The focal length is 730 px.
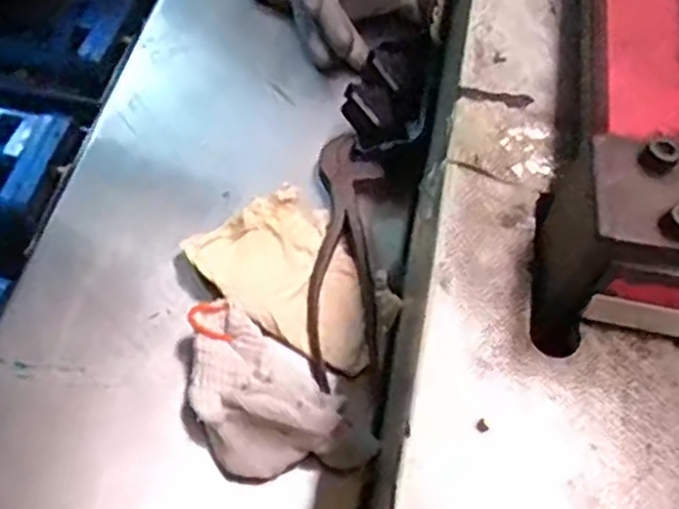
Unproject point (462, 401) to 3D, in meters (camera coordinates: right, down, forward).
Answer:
(0.045, 0.054, 0.264)

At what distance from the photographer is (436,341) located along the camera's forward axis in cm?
27.5

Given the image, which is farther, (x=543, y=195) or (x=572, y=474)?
(x=543, y=195)

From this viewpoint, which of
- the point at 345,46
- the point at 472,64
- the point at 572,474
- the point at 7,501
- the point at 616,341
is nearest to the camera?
the point at 572,474

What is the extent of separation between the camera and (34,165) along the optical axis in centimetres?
53.5

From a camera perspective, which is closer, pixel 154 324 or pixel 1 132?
pixel 154 324

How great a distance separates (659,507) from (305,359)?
232 mm

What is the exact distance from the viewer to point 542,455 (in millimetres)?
254

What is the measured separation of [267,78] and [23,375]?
0.904 feet

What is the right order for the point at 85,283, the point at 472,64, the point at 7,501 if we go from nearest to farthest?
the point at 472,64
the point at 7,501
the point at 85,283

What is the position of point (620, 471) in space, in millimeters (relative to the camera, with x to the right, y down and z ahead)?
(100, 77, 253)

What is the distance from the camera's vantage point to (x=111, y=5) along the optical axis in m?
0.617

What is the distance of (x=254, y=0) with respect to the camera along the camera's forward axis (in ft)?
1.968

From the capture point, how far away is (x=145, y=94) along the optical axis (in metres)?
0.535

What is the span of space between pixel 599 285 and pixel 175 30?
0.428 meters

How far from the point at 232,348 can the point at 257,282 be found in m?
0.047

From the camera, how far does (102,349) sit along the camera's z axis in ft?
1.419

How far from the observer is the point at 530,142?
331mm

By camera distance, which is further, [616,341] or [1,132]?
[1,132]

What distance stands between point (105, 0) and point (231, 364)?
368mm

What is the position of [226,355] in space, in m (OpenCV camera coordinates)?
(-0.063, 0.057, 0.412)

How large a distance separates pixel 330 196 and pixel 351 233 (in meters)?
0.031

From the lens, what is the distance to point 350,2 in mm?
582
